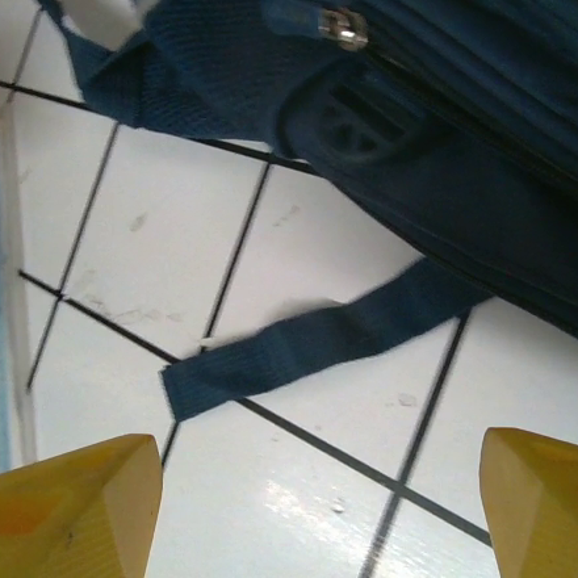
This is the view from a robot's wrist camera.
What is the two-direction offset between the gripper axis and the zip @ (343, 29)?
right 0.8 cm and up 6.8 cm
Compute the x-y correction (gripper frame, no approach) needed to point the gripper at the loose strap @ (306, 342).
left 0.2 cm and down 4.2 cm
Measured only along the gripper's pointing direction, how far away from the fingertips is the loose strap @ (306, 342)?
approx. 9.9 cm
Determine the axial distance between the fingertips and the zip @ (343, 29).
approx. 9.2 cm
